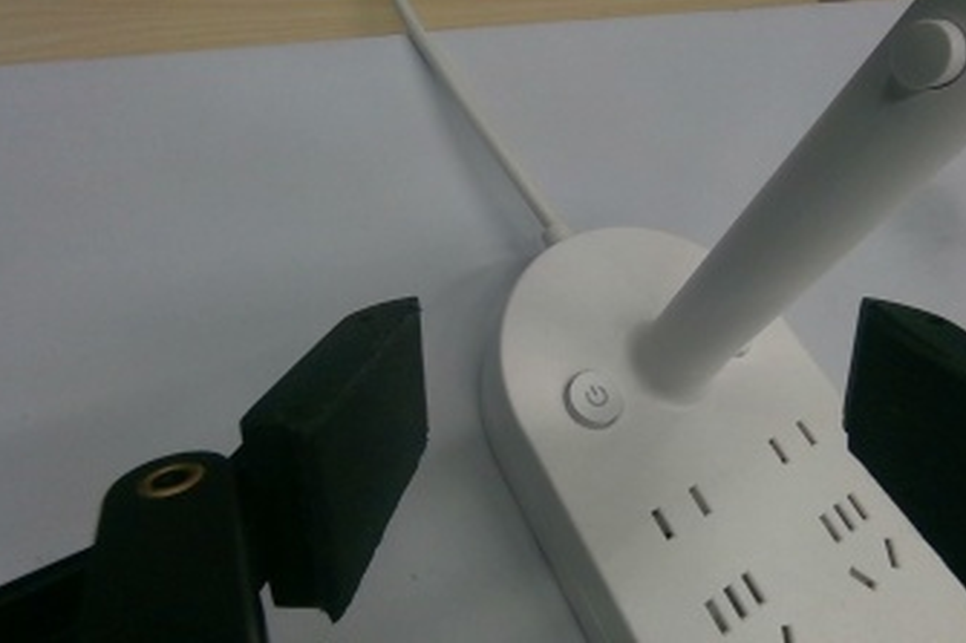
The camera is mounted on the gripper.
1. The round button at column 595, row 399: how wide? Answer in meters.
Approximately 0.015 m.
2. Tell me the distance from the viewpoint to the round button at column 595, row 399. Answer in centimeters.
The depth is 16.6 cm.
